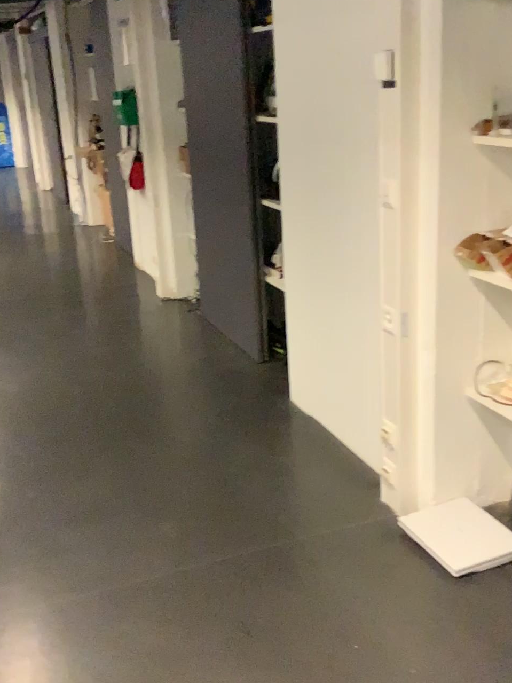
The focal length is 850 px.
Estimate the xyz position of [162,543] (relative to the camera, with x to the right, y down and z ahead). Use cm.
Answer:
(-31, 67, 284)

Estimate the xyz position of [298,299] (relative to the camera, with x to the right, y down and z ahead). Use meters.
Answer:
(0.18, -0.18, 3.58)

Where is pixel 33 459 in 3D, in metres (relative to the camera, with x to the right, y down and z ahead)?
(-0.91, 0.48, 3.49)

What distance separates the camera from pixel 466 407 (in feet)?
9.17

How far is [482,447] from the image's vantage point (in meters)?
2.86

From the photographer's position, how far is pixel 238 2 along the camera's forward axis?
13.2ft

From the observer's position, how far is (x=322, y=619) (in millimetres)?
2411

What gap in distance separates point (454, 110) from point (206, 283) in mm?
2657

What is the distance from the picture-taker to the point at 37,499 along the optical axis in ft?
10.4

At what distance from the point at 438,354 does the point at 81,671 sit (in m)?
1.42

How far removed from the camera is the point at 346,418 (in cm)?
345

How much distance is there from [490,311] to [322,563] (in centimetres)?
97

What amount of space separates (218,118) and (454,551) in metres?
2.72

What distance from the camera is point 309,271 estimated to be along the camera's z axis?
3.47 metres

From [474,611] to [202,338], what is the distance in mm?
2721

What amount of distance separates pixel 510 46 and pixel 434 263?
0.67 metres

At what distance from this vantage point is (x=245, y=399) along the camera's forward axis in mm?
4007

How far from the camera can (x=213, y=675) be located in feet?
7.27
